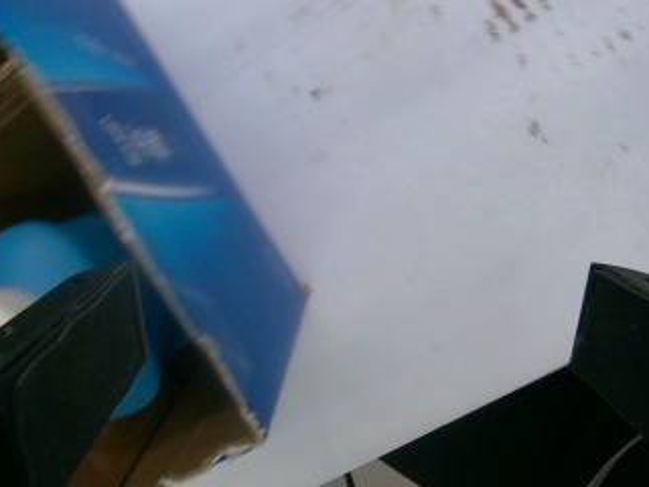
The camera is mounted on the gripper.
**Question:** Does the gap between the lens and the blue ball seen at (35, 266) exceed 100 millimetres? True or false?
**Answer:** true

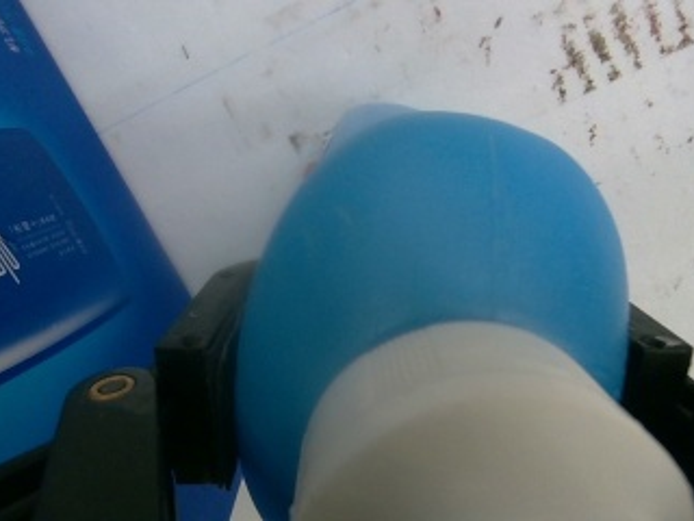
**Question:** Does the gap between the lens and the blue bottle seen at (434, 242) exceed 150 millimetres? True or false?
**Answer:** false

